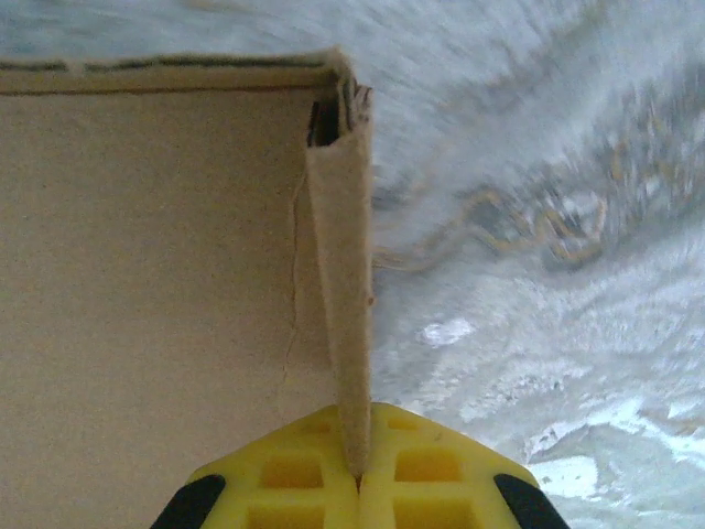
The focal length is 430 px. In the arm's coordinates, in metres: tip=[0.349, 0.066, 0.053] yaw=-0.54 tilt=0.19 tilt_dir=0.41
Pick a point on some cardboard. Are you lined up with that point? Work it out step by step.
Cardboard: at (184, 195)
Spot straight below the gripper: (343, 346)
Error right in the picture ≈ -0.038 m
Error up in the picture ≈ 0.048 m
Picture right, in the arm's axes = (cos(yaw), sin(yaw)) = (cos(-0.54), sin(-0.54)) = (0.858, -0.514)
Picture up, in the arm's axes = (-sin(yaw), cos(yaw)) = (0.514, 0.858)
Move = error right × picture right + error up × picture up = -0.038 × (0.858, -0.514) + 0.048 × (0.514, 0.858) = (-0.008, 0.061) m
Target = tip + move = (0.349, 0.066) + (-0.008, 0.061) = (0.341, 0.127) m
Length of the move = √((-0.008)² + 0.061²) = 0.062 m
Lined up (within 0.02 m)? 0.062 ≥ 0.02, so no
